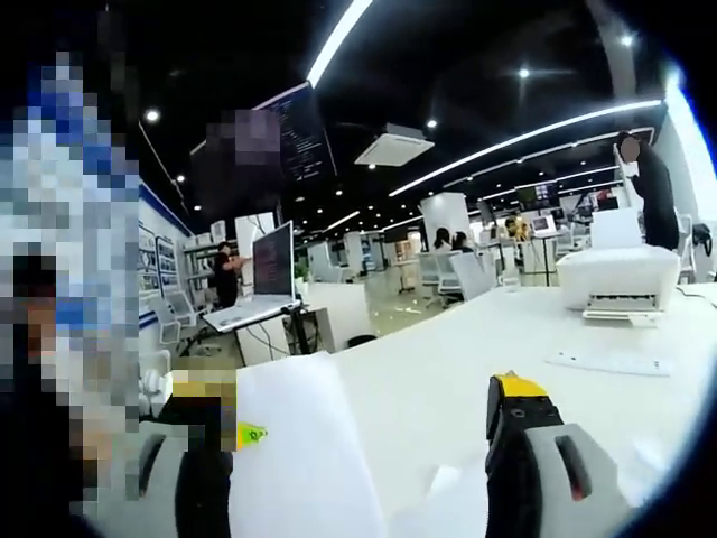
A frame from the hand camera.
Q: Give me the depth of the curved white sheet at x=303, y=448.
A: Roughly 18.1 centimetres from the viewpoint.
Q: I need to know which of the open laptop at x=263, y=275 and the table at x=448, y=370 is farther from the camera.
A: The open laptop lies farther out.
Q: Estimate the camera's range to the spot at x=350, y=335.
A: It's roughly 214.2 centimetres from the lens.
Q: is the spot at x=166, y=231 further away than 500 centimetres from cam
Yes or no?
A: No.
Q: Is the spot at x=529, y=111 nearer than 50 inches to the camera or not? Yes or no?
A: No.
